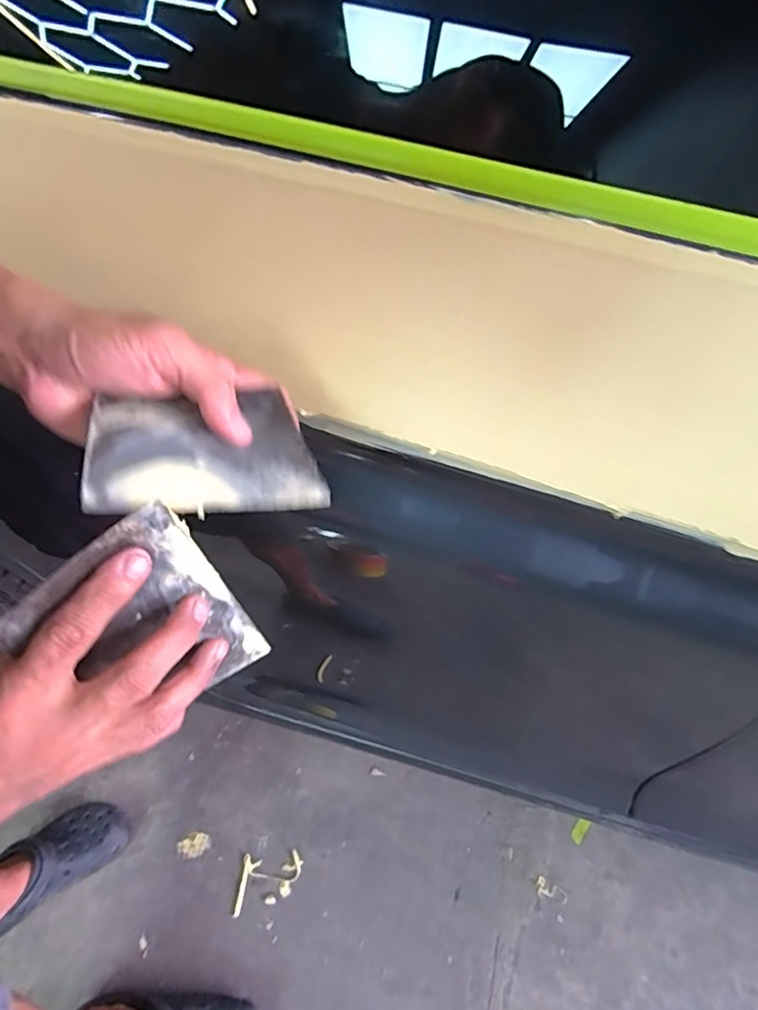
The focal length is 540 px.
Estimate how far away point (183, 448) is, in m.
0.292
